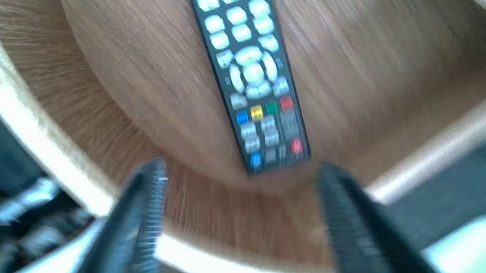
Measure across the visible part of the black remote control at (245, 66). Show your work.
Physical size ~ 4.9 cm
Edges: (216, 76), (285, 54)
Apparent size = sqrt((285 - 216)**2 + (76 - 54)**2) = 72 px
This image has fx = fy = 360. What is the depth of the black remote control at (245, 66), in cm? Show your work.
Distance from the camera = focal length * physical size / apparent size = 360 * 4.9 / 72 = 24.5 cm
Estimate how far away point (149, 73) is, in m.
0.252
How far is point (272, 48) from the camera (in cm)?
24.1
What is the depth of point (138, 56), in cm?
24.8
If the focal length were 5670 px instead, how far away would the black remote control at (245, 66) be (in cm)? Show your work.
Distance from the camera = focal length * physical size / apparent size = 5670 * 4.9 / 72 = 385.9 cm
